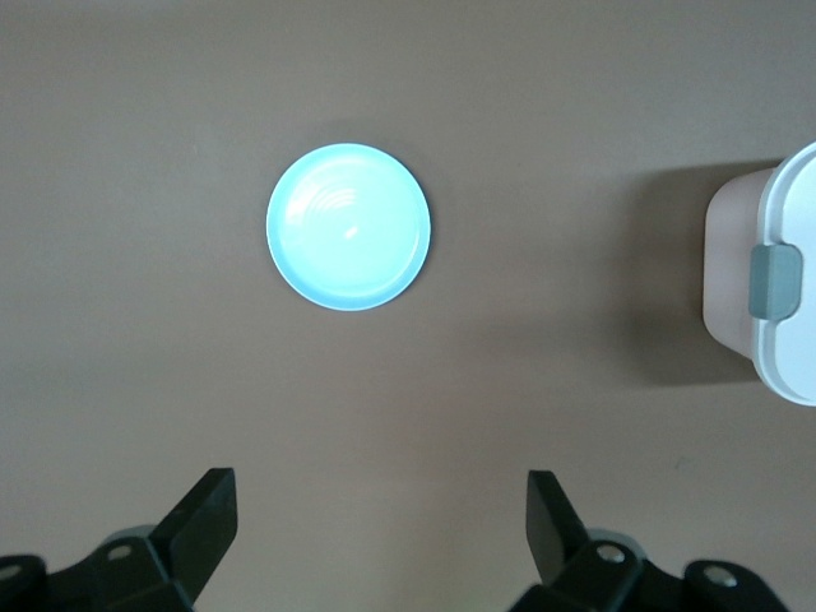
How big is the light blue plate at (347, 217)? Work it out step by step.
Physical size ~ 18.6 cm
Edge pixels: (348, 144), (348, 310)
Apparent size = 310 - 144 = 166 px
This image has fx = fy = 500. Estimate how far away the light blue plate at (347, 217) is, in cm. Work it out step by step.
Distance from the camera = focal length * physical size / apparent size = 500 * 18.6 / 166 = 56.0 cm
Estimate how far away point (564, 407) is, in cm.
60.9
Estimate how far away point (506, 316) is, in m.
0.589
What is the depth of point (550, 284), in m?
0.582
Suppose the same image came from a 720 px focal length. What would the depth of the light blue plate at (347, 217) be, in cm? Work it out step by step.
Distance from the camera = focal length * physical size / apparent size = 720 * 18.6 / 166 = 80.7 cm
